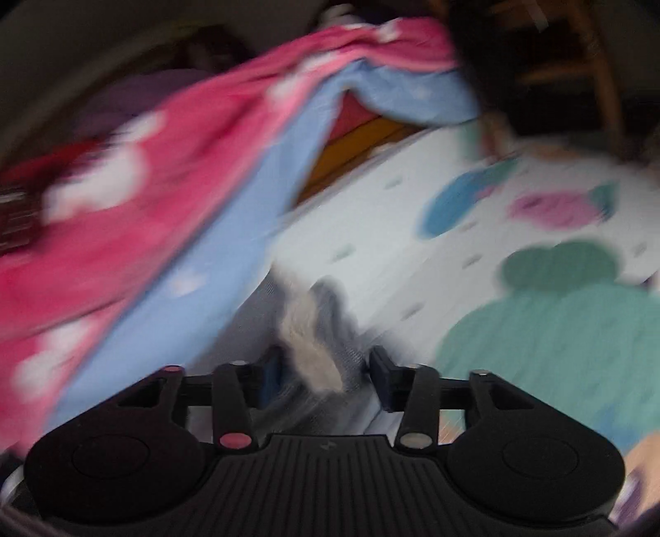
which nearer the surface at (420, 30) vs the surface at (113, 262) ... surface at (113, 262)
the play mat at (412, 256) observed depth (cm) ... 56.6
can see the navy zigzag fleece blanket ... Nope
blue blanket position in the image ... (256, 206)
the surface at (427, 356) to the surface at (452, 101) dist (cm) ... 58.9
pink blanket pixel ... (136, 174)
